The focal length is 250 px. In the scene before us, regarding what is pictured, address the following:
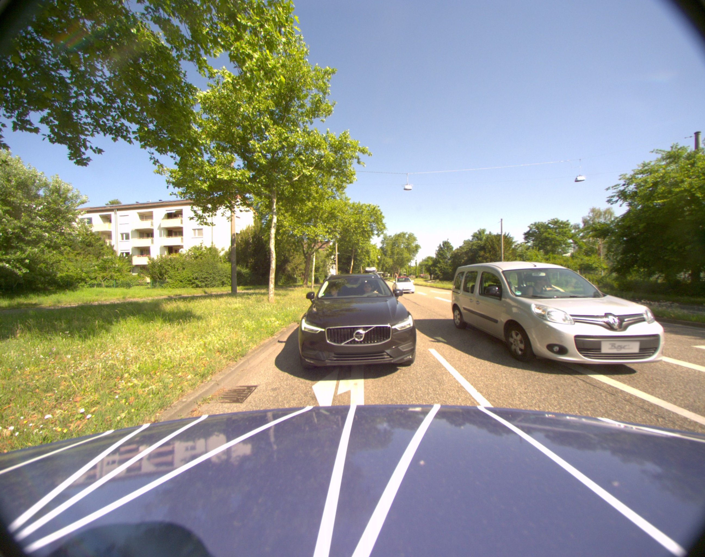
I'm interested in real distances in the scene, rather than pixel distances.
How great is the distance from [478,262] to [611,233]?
105ft

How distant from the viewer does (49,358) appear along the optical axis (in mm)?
4497

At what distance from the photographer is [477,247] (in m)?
50.5

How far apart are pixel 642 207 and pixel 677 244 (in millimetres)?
2670

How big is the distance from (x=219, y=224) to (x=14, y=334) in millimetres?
33816

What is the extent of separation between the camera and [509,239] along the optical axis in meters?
44.8

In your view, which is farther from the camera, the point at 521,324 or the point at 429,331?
the point at 429,331

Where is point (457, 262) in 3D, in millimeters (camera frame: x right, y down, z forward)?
(22886, -4102, 54582)

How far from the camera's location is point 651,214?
1379 centimetres

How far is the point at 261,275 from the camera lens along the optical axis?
38549mm

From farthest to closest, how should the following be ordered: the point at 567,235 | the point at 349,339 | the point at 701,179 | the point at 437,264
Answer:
the point at 437,264 > the point at 567,235 > the point at 701,179 > the point at 349,339

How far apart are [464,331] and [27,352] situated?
32.7ft

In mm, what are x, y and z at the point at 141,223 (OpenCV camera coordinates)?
(-32496, -8767, 37770)

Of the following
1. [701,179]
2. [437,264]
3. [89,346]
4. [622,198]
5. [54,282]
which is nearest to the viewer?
[89,346]

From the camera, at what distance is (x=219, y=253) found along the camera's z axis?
112 feet

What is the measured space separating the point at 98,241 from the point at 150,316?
129ft

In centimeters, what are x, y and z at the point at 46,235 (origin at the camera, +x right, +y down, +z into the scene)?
(-1821, -272, 1469)

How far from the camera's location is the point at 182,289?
25.2m

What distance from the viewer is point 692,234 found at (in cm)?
1259

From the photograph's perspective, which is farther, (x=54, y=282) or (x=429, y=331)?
(x=54, y=282)

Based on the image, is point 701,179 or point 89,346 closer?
point 89,346

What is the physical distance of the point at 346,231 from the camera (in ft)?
89.7

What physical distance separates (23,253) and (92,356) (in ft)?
53.9
